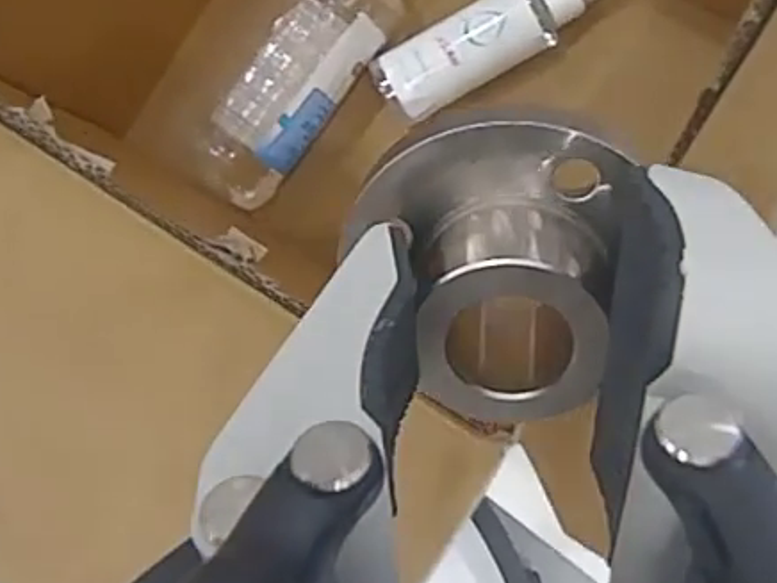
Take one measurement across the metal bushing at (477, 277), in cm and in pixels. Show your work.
True size ≈ 4.7 cm
Opposite edges: (458, 412), (501, 114)
Apparent size = √((501 - 458)² + (412 - 114)²) = 301 px
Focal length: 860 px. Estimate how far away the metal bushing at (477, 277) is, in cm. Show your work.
Depth = focal length · true size / apparent size = 860 · 4.7 / 301 = 13.4 cm
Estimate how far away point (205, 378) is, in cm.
28.3
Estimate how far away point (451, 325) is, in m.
0.129
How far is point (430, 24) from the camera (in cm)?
47.9
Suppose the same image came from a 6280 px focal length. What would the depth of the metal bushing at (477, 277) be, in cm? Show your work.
Depth = focal length · true size / apparent size = 6280 · 4.7 / 301 = 98.1 cm
